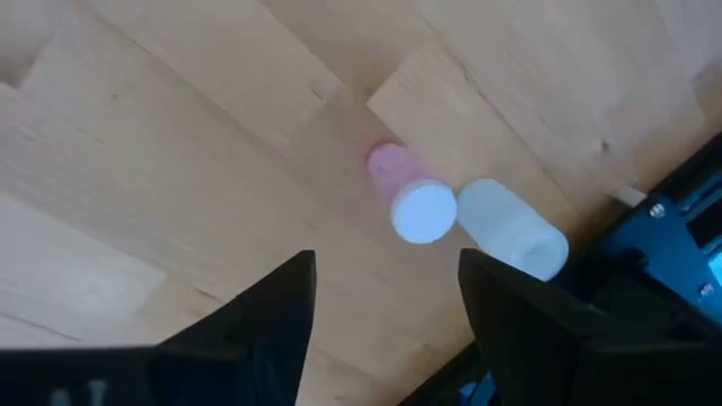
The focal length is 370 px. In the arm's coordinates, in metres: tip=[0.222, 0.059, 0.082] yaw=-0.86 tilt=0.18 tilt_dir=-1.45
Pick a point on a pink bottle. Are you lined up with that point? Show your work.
Pink bottle: pixel (403, 183)
Where the gripper would land: (354, 155)
Offset right in the picture ~ 0.015 m
Offset up in the picture ~ 0.005 m, after correcting for the viewing angle (in raw pixels, the point is below the landing spot)
Picture right, in the arm's axes = (cos(yaw), sin(yaw)) = (cos(-0.86), sin(-0.86)) = (0.652, -0.758)
Picture up, in the arm's axes = (-sin(yaw), cos(yaw)) = (0.758, 0.652)
Move = offset right * picture right + offset up * picture up = 0.015 * (0.652, -0.758) + 0.005 * (0.758, 0.652) = (0.014, -0.008) m
New position = tip + move = (0.222, 0.059) + (0.014, -0.008) = (0.236, 0.051) m
Length of the move = sqrt(0.014**2 + (-0.008)**2) = 0.016 m
Lined up (within 0.02 m)? 0.016 < 0.02, so yes
